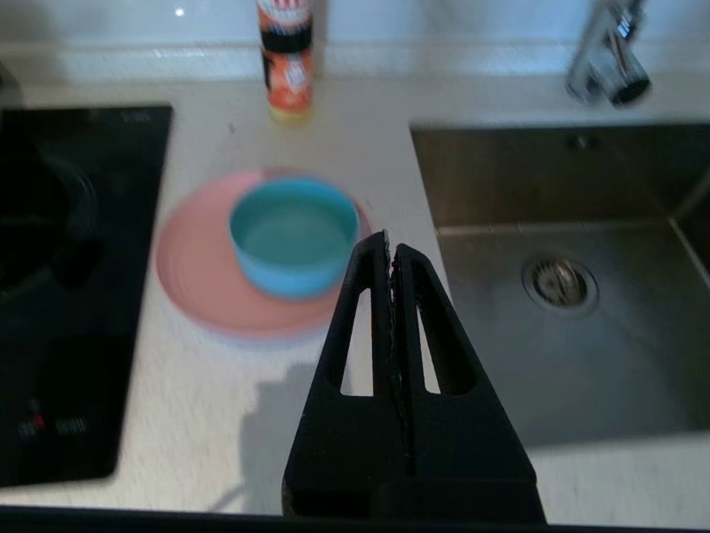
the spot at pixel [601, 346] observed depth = 25.7 in
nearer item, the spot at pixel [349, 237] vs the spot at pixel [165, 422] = The spot at pixel [165, 422]
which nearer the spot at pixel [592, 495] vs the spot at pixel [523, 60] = The spot at pixel [592, 495]
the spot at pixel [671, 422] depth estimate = 23.3 in
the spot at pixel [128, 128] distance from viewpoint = 22.1 in
